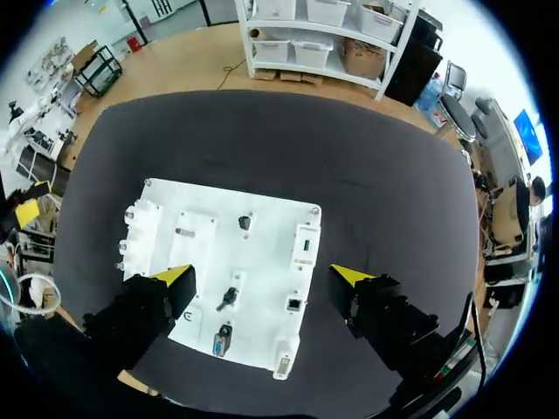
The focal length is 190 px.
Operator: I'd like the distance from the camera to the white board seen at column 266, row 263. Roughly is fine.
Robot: Roughly 23 cm.
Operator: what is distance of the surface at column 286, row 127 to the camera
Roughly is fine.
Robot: Roughly 30 cm.
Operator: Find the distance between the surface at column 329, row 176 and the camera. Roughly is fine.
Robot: Roughly 27 cm.
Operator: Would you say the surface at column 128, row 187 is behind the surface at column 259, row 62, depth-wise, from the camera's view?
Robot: No.
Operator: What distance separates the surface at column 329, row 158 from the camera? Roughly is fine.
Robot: Roughly 28 cm.
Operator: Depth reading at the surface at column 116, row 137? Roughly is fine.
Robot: Roughly 32 cm.
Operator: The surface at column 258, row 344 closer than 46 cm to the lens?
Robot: Yes.
